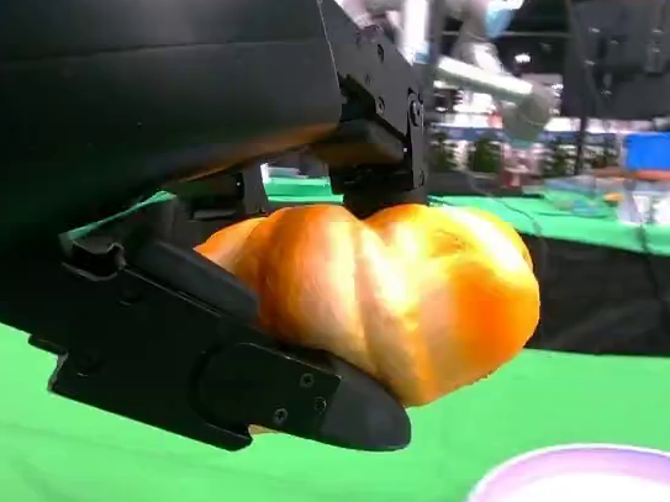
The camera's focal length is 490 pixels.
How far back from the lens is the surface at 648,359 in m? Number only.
0.475
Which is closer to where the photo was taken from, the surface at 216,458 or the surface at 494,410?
surface at 216,458
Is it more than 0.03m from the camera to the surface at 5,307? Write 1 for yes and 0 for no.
1
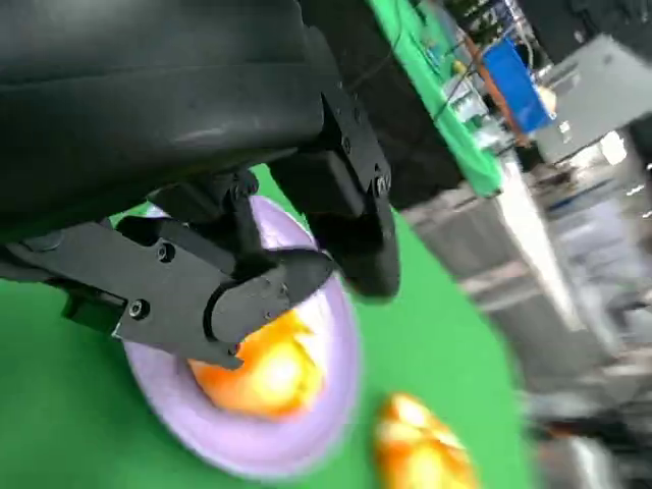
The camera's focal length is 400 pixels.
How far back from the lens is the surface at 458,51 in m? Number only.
1.237
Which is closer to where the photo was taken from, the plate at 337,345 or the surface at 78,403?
surface at 78,403
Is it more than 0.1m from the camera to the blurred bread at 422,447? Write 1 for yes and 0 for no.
1
